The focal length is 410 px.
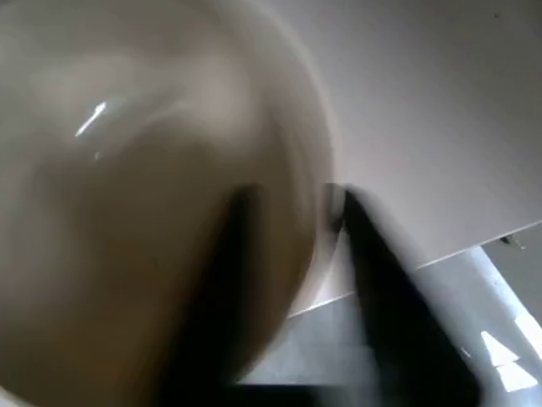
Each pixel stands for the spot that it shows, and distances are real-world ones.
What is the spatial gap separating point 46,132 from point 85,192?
2.9 cm

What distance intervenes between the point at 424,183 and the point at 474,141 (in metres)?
0.027

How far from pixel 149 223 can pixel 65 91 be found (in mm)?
63

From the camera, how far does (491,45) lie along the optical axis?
0.178 m

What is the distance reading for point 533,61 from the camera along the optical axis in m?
0.173

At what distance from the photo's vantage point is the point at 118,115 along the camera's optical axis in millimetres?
172

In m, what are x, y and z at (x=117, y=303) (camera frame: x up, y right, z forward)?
(-0.042, -0.064, 0.169)

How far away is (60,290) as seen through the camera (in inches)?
6.63

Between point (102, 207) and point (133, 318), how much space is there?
0.049 metres

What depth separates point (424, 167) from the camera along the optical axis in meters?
0.184

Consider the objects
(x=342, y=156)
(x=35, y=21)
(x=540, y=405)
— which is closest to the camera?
(x=35, y=21)

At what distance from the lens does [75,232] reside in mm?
175

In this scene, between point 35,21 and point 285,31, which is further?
point 285,31

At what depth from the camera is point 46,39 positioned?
0.147 m

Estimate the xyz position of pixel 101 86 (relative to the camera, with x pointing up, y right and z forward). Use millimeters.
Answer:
(48, -70, 166)

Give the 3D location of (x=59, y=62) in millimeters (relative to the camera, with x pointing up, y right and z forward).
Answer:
(54, -81, 155)

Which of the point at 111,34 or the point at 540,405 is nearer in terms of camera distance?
the point at 111,34

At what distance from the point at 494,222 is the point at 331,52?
106 millimetres

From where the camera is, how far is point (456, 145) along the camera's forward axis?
0.593ft

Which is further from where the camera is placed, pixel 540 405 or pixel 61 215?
pixel 540 405

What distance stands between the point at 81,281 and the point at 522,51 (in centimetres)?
21.1

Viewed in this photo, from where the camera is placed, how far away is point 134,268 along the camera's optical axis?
0.173 meters

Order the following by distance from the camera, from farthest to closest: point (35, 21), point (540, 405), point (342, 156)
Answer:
1. point (540, 405)
2. point (342, 156)
3. point (35, 21)
